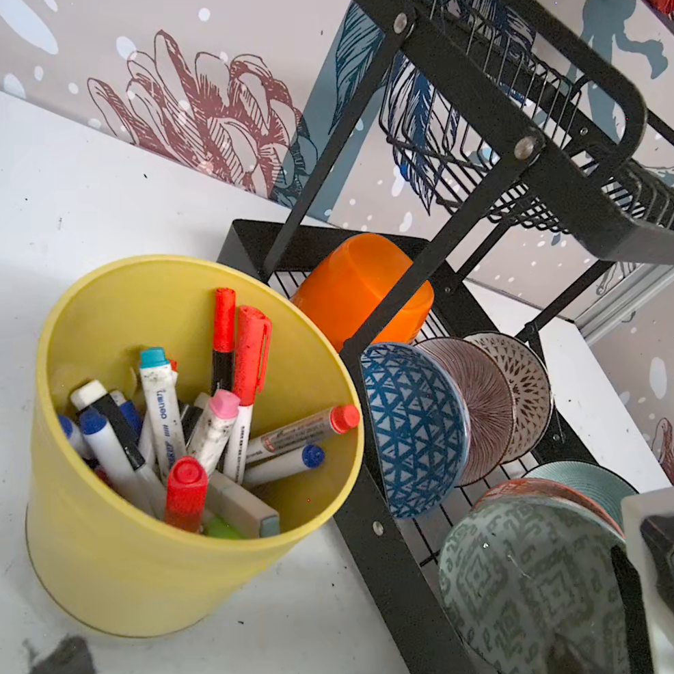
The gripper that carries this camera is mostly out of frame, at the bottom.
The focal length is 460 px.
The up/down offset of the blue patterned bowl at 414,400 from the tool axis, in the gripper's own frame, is 6 centimetres down.
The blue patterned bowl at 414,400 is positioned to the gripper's right.
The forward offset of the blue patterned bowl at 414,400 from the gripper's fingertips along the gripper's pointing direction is 22 centimetres.
